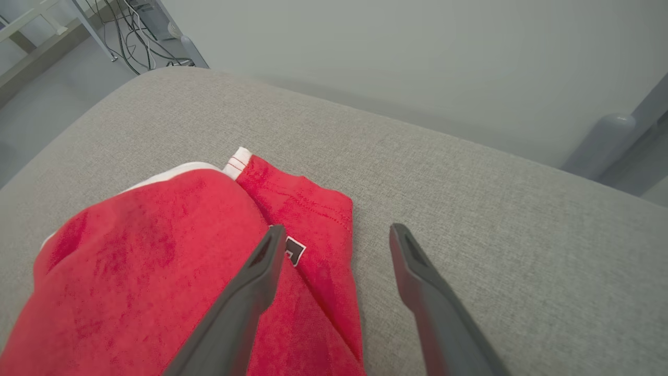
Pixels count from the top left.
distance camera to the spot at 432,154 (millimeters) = 177
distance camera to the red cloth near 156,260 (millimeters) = 141
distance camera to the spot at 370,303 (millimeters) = 131
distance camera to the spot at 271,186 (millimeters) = 166
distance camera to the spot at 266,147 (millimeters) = 218
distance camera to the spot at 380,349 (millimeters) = 119
